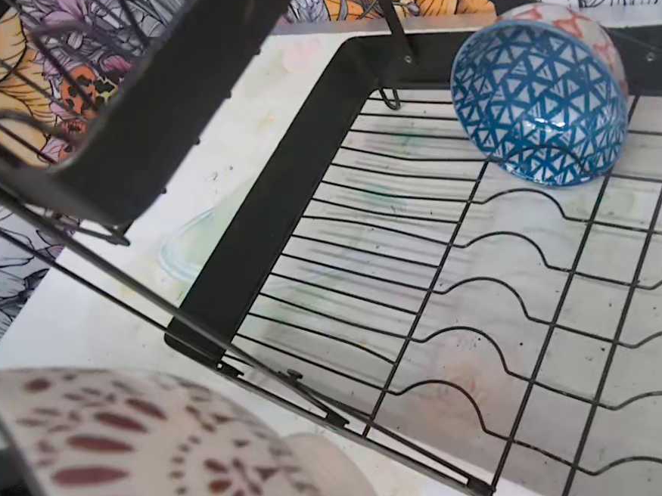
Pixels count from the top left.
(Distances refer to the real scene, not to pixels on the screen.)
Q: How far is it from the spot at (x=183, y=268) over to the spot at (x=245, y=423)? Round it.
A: Looks like 18 inches.
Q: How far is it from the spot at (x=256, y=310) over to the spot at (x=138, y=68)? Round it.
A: Looks like 12 inches.
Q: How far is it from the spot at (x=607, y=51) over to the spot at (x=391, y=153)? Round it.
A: Looks like 8 inches.
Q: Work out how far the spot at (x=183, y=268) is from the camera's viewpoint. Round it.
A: 21 inches or so.
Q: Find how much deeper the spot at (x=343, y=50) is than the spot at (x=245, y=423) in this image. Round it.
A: That's about 15 inches.
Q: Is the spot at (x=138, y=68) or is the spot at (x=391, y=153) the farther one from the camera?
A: The spot at (x=391, y=153) lies farther out.
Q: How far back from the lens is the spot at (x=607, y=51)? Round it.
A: The spot at (x=607, y=51) sits about 10 inches away.
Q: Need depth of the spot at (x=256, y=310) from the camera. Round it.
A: 17 inches or so.
